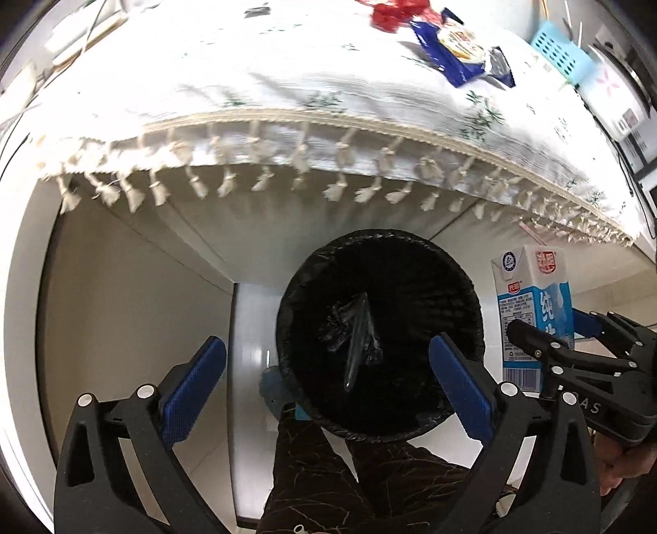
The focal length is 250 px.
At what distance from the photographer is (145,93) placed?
103 mm

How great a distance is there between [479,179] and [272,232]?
0.991 ft

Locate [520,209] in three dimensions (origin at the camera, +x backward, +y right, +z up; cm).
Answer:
(-21.0, 21.1, 6.6)

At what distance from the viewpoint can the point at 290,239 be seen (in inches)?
16.33

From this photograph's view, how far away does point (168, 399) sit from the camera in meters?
0.061

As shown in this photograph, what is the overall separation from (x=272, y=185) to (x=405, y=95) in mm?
131

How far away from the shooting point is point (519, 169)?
0.149 metres

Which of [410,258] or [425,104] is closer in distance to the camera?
[425,104]

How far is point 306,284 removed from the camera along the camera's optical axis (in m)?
0.299

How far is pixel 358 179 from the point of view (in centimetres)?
19.6

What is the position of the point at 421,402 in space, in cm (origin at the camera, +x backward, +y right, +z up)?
(-31.3, 13.9, -19.3)

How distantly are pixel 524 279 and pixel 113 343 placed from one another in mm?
426

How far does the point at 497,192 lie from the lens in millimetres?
181

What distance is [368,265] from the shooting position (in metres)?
0.393

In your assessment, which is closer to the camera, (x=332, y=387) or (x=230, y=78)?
(x=230, y=78)

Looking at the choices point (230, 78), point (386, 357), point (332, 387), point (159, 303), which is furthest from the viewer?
point (386, 357)

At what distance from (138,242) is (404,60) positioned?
14.43 inches

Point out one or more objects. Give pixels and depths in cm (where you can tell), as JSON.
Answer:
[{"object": "black plastic bag", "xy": [379, 333], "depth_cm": 53.0}, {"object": "blue snack wrapper", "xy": [459, 54]}, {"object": "white fringed tablecloth", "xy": [287, 82], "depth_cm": 11.4}]
